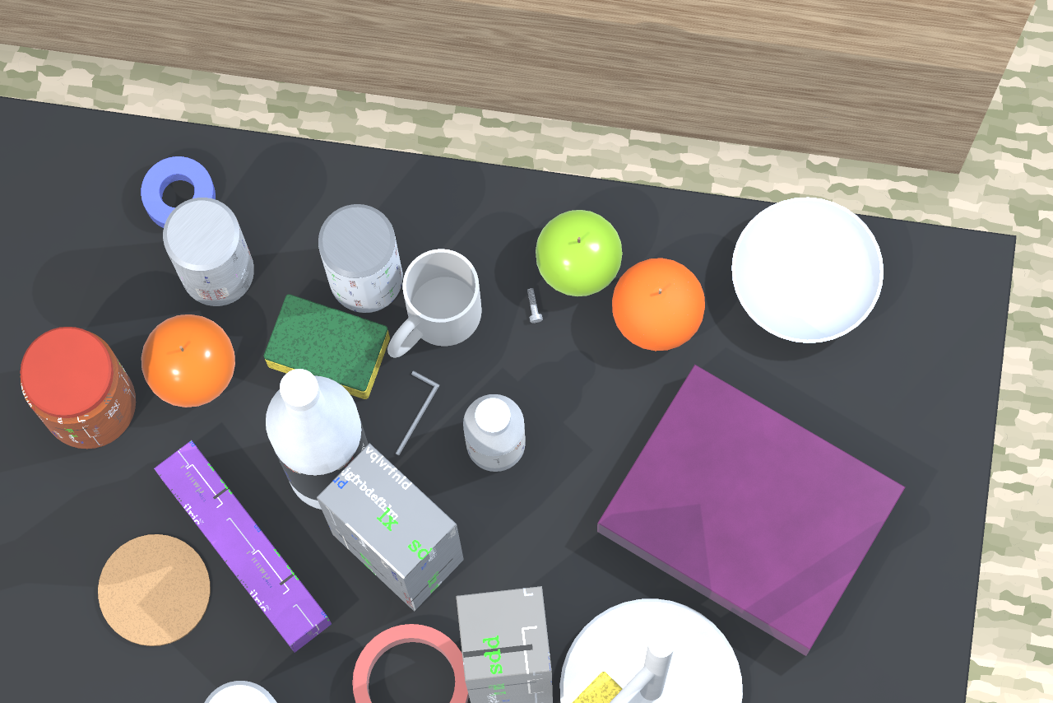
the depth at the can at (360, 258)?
2.38 meters

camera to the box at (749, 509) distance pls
2.40 meters

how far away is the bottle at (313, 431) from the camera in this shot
2.23 meters

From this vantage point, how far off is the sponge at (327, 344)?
2.45 meters

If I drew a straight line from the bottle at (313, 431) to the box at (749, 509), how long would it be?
0.41 meters

